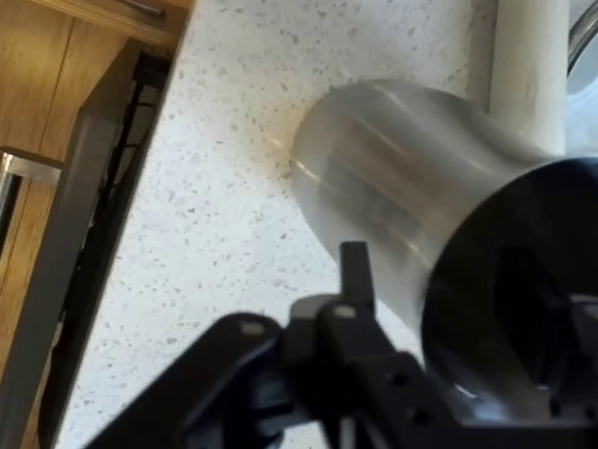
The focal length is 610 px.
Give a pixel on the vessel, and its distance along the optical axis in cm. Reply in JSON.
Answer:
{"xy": [396, 157], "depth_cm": 19.6}

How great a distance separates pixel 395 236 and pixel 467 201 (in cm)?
2.7

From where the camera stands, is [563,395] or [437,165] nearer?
[563,395]

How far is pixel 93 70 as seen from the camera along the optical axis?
1131 mm

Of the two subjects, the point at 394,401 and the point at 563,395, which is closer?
the point at 394,401

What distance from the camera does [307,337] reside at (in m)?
0.126

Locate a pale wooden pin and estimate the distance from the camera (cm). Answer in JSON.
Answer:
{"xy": [531, 39], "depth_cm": 26.9}

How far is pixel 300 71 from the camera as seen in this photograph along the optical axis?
0.923ft

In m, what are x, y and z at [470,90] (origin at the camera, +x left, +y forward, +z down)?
(-0.086, 0.304, -0.067)

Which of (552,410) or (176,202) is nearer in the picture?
(552,410)

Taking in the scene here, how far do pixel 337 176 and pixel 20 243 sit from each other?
3.666 feet

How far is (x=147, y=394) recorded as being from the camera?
10.1cm

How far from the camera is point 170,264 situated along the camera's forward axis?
0.978 ft

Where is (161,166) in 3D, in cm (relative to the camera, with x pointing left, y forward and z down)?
(6.3, 28.2, -2.6)

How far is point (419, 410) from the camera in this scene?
0.089 meters

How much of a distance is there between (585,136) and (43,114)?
1.034m

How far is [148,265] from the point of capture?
0.296 metres

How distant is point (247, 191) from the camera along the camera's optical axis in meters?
0.294
